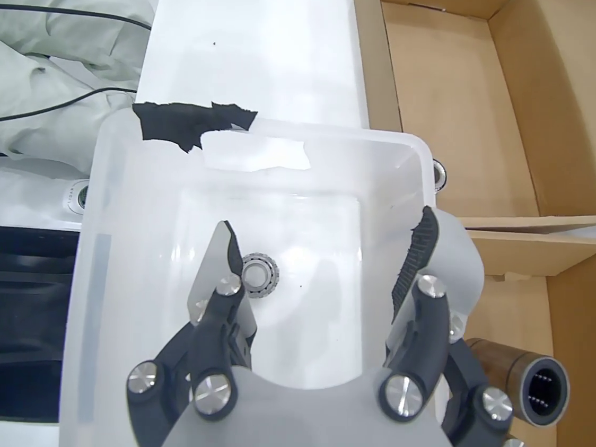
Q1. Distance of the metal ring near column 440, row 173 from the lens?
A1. approximately 24.7 cm

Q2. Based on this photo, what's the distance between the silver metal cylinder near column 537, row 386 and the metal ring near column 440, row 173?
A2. approximately 19.3 cm

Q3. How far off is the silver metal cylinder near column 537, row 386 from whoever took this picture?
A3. approximately 17.7 cm

